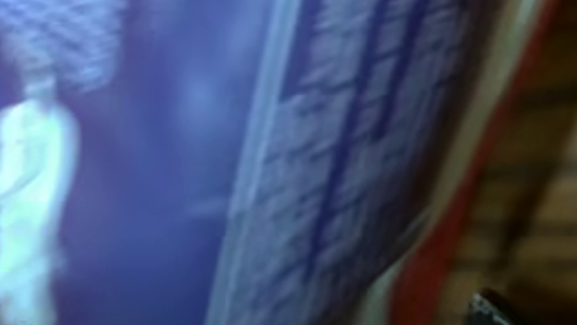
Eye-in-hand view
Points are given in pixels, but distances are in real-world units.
Find the distance between pixel (445, 7) and pixel (281, 98). Reply in plain English. Pixel (281, 98) lies at a distance from pixel (445, 7) of about 0.6 in.
What is the depth value of pixel (25, 310)? Reply in plain English. Pixel (25, 310) sits 3.3 in from the camera.
Which is nearer to us in this shot, pixel (498, 317) or pixel (281, 98)? Reply in plain English. Weighing pixel (498, 317) against pixel (281, 98) for camera distance, the nearer is pixel (281, 98).
What is the direct line distance between pixel (1, 312) and pixel (498, 317)? Reply in plain English. The distance separating pixel (1, 312) and pixel (498, 317) is roughly 2.3 in.
Roughly how far is pixel (222, 315) from pixel (429, 34) in the actual scene? Reply in plain English. Measured in 3D, the distance from pixel (222, 315) to pixel (429, 34) is 1.3 in.
camera to pixel (222, 315) distance pls
Reply in plain English. Measured from the camera, pixel (222, 315) is 2.8 in away.
